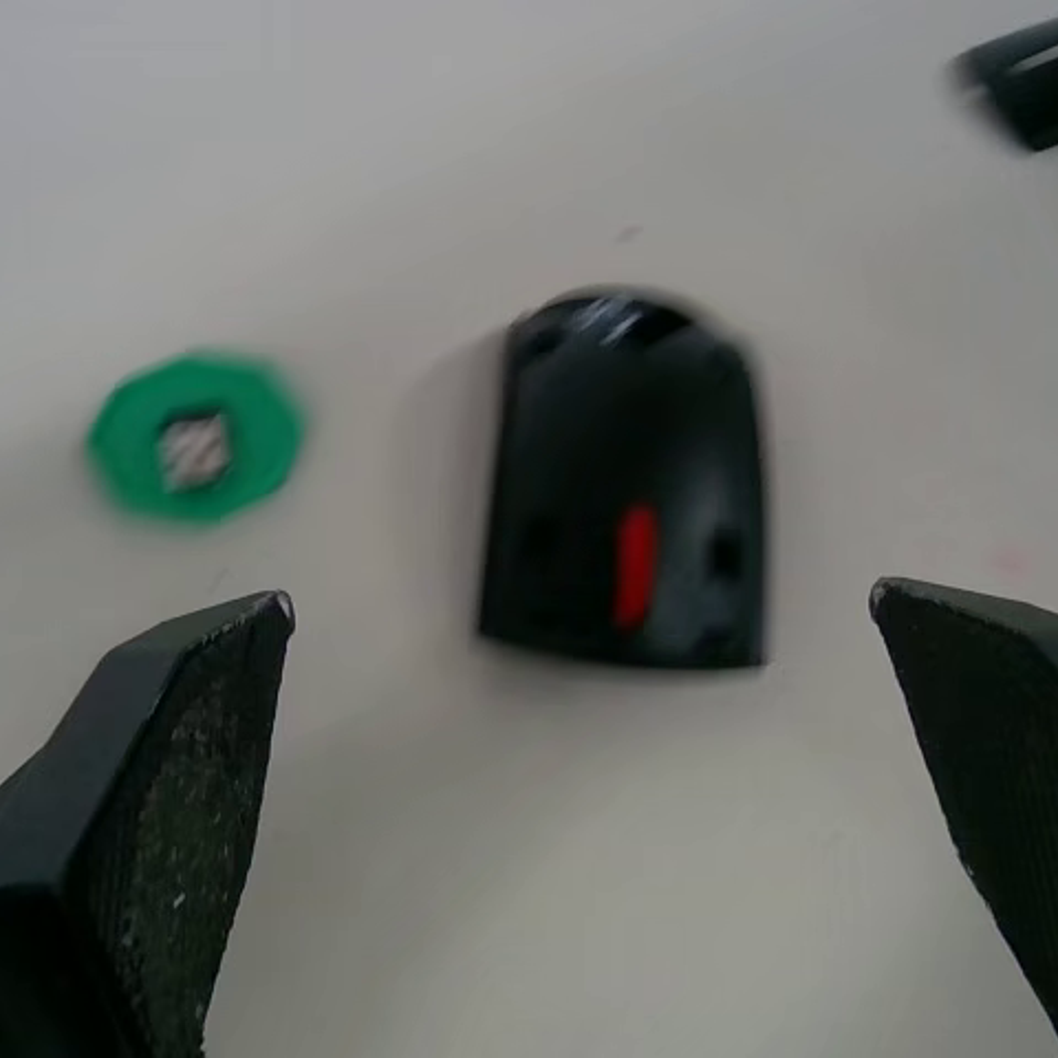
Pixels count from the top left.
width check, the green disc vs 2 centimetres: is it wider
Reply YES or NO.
YES
